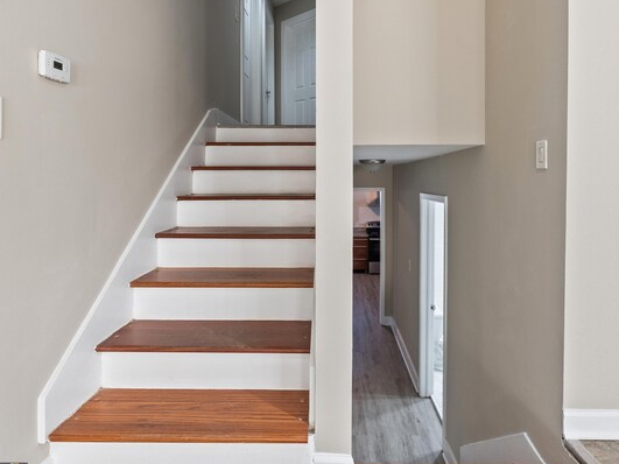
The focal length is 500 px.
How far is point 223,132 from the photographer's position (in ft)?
12.8

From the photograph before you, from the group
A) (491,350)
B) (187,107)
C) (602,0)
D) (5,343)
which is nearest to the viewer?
(5,343)

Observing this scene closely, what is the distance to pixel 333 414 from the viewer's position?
1702mm

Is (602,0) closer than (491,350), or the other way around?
(602,0)

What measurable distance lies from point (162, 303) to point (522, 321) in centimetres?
158

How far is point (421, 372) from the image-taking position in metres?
4.44

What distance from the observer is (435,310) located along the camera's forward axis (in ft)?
15.5

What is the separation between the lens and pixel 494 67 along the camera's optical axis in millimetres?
2423

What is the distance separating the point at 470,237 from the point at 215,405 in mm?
1785

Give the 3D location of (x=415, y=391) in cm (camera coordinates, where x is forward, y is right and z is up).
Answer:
(461, 98, -147)

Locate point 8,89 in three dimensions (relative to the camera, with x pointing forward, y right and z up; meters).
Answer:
(1.47, -0.85, 0.41)

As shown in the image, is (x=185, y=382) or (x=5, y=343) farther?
(x=185, y=382)

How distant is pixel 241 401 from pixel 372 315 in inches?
211

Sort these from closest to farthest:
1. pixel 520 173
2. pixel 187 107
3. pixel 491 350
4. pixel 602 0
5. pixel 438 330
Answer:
1. pixel 602 0
2. pixel 520 173
3. pixel 491 350
4. pixel 187 107
5. pixel 438 330

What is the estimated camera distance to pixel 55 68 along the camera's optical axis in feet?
5.49

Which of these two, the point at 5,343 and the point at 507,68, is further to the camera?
the point at 507,68

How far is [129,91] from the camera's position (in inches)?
90.4

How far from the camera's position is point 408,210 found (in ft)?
16.3

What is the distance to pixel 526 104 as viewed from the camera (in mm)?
2069

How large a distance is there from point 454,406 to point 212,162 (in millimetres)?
2347

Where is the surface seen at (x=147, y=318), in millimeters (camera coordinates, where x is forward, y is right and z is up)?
(2253, -717, -386)

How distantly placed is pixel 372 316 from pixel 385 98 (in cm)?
479

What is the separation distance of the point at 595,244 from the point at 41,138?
1.89 meters
